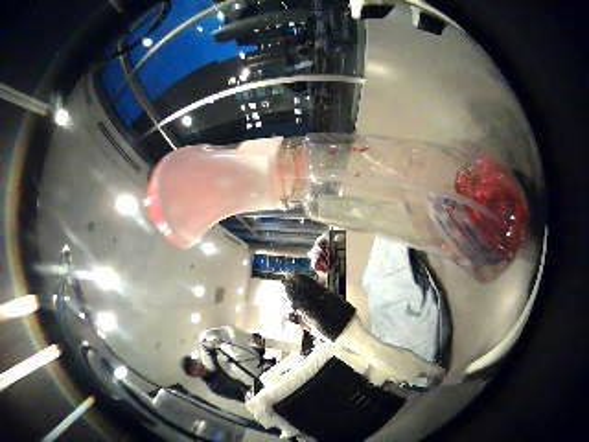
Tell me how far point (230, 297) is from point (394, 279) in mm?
6794

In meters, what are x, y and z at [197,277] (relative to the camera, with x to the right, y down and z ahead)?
(-3.049, 1.905, 3.703)

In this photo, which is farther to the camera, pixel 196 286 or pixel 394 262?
pixel 196 286

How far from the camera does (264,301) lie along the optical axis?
6.215m

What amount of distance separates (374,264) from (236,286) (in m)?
6.982

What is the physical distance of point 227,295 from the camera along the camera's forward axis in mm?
5106

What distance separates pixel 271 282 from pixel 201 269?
152.12 inches

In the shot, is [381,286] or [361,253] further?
[361,253]

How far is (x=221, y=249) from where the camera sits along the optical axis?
16.503 feet

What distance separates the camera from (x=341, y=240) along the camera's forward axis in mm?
2829

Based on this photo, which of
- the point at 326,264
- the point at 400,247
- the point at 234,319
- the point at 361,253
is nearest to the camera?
the point at 400,247

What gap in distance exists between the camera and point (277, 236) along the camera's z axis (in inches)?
253.56

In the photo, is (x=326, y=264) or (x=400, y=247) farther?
(x=326, y=264)

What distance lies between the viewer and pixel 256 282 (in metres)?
6.866

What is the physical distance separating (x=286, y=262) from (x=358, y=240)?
7009 millimetres

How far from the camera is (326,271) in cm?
156.8

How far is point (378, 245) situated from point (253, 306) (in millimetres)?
7539

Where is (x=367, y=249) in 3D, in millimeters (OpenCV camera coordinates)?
(281, 121, 486)

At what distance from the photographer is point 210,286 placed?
13.877 feet

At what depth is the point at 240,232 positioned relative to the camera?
6.175 m

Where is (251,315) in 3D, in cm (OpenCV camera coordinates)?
(-203.0, 474.9, 571.7)

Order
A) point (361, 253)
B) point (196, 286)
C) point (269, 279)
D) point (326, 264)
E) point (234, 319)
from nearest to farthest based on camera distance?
point (361, 253) → point (326, 264) → point (196, 286) → point (234, 319) → point (269, 279)

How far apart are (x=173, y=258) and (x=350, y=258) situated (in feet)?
13.805
